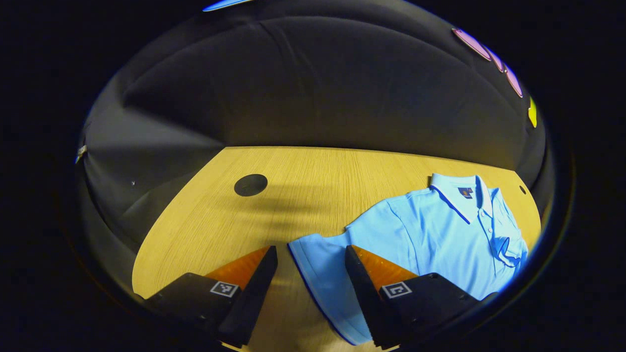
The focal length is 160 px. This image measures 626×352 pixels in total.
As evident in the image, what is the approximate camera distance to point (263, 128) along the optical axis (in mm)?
276

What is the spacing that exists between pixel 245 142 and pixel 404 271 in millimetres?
346

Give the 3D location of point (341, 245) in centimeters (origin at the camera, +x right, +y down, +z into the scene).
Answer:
(3.2, 8.7, 15.9)

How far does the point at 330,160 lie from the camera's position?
0.285 m

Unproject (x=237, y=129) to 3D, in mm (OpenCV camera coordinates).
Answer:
(-149, -105, 277)

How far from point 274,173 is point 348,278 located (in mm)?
207

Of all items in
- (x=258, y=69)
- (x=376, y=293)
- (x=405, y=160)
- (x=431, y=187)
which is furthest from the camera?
(x=405, y=160)

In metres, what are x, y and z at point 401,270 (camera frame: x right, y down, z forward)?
(0.066, 0.078, 0.085)

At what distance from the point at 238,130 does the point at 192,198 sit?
0.556 ft

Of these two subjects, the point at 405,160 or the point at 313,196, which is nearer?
the point at 313,196

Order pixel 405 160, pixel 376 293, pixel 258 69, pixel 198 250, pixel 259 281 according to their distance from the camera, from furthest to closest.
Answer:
1. pixel 405 160
2. pixel 258 69
3. pixel 198 250
4. pixel 259 281
5. pixel 376 293

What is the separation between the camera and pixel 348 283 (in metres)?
0.120

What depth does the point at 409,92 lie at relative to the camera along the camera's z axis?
0.603 feet

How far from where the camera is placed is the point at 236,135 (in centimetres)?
29.2

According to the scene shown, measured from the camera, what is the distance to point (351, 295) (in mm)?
108

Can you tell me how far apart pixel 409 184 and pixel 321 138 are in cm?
18.5

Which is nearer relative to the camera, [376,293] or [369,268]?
[376,293]

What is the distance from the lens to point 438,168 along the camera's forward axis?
26.6 centimetres

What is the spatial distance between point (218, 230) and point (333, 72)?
291 mm

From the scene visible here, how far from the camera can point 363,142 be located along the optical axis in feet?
0.948

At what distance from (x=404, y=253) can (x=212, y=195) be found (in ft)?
0.947

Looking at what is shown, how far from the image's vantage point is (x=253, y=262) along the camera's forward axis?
105mm
